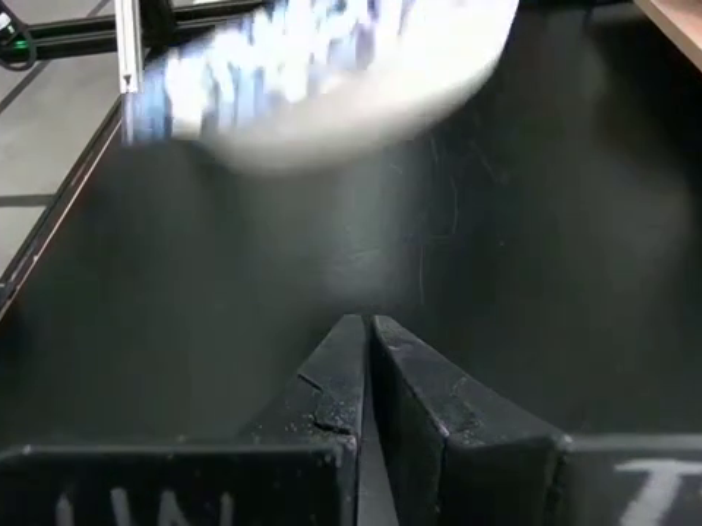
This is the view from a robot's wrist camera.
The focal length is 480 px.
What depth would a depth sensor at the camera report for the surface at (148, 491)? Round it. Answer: Around 3 cm.
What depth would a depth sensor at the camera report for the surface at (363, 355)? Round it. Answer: Around 9 cm.
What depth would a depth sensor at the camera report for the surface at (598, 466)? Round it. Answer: Around 4 cm.
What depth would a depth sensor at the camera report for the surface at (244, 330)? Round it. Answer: Around 29 cm.
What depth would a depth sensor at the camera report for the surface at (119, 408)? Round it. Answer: Around 27 cm.
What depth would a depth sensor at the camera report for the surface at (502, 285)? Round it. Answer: Around 30 cm.
